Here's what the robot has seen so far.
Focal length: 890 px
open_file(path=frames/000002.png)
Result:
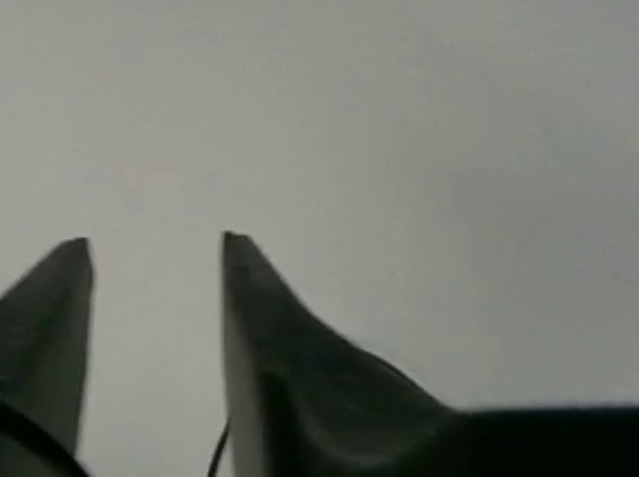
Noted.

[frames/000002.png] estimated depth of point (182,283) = 340 mm
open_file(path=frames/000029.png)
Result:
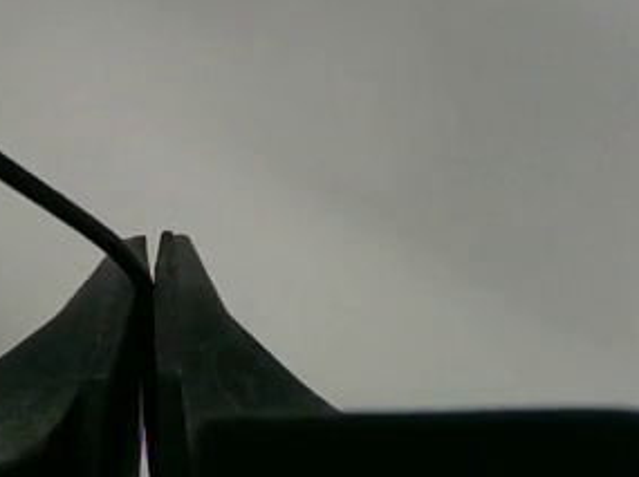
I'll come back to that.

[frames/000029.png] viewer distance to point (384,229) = 390 mm
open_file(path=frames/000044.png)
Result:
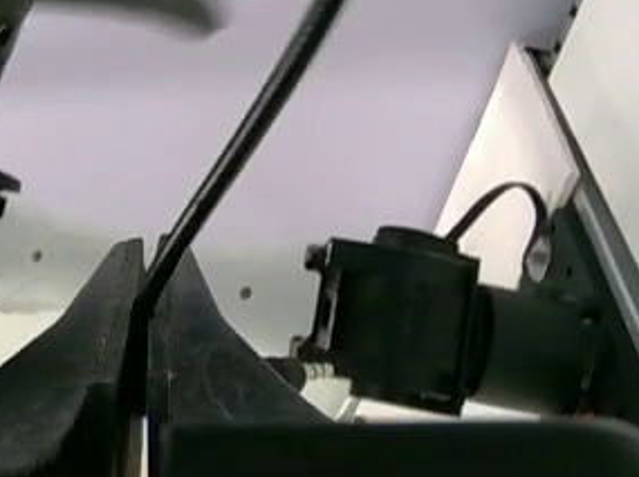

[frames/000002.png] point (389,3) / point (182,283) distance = 141 mm
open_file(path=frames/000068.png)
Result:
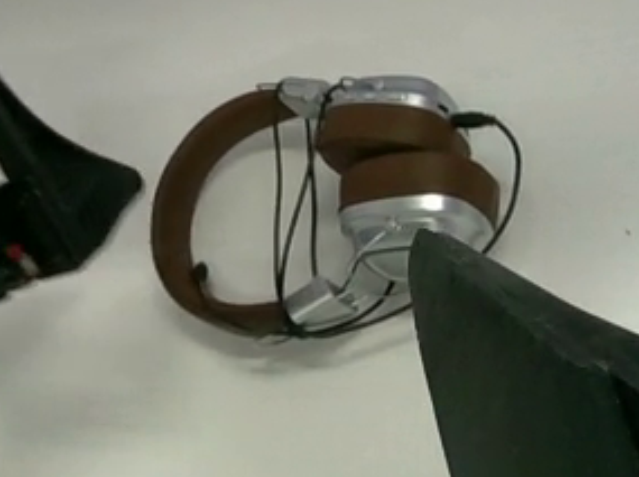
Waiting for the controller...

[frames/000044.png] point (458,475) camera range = 34 mm
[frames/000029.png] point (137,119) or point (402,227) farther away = point (137,119)
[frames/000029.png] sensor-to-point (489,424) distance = 36 mm
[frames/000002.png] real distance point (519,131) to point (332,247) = 78 mm
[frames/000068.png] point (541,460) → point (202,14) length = 557 mm
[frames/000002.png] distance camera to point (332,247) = 328 mm
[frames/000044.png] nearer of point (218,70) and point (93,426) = point (93,426)
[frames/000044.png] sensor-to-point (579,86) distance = 545 mm
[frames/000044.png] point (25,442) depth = 67 mm
